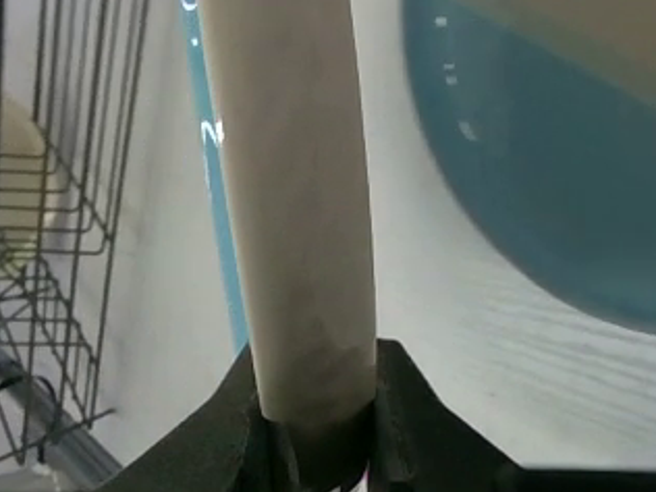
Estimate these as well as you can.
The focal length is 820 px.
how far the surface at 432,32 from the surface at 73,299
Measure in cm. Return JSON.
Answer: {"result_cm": 48.2}
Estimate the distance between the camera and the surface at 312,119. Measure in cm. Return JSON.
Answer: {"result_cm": 9.0}
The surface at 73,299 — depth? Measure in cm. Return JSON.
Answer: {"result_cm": 67.9}
